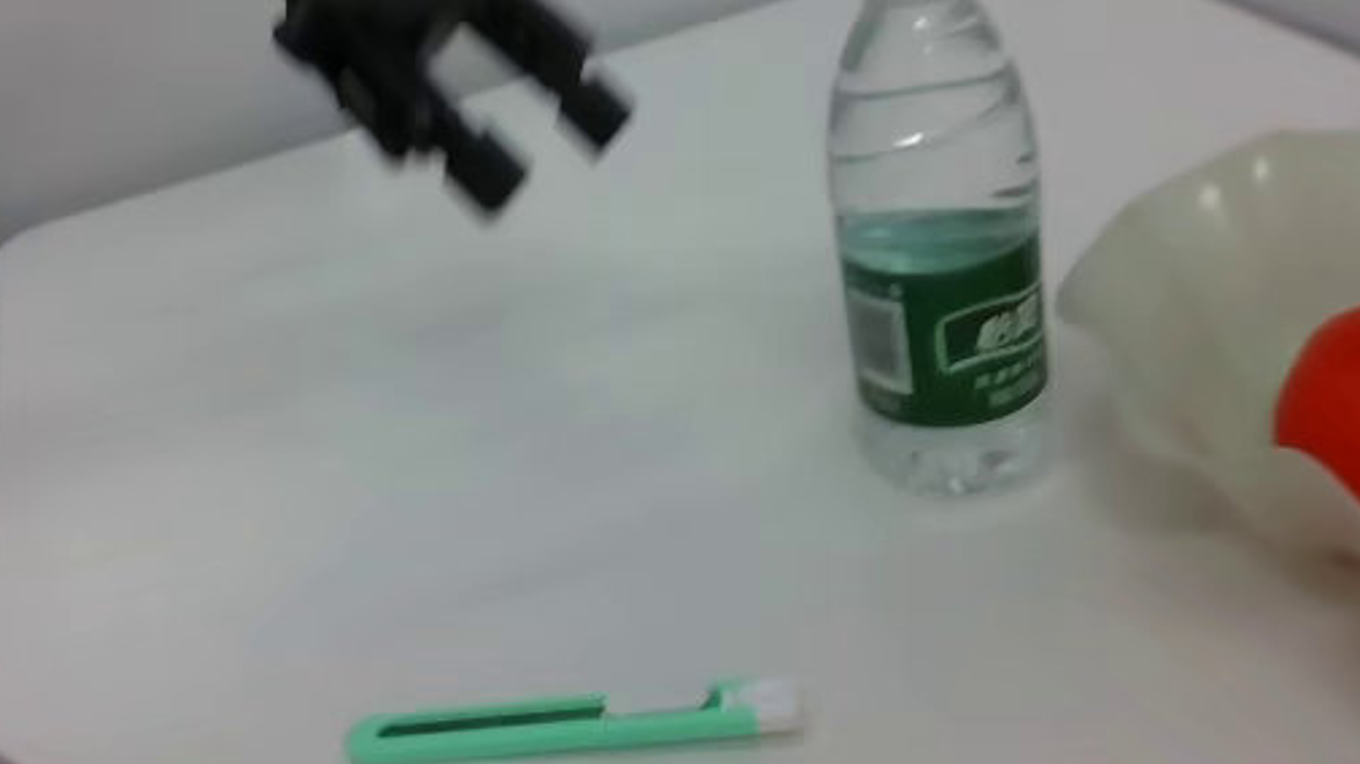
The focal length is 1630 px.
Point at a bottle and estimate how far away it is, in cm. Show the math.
Pixel: (932, 147)
Edges: (833, 197), (1040, 188)
Size in pixels = √((1040 - 833)² + (197 - 188)²) = 207 px
Real size ≈ 5.8 cm
Distance from the camera = focal length × real size / size in pixels = 1630 × 5.8 / 207 = 45.7 cm
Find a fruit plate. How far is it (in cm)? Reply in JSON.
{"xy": [1215, 276], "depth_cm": 52.8}
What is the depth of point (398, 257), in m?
0.733
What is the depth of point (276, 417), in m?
0.631
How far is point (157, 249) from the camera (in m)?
0.794
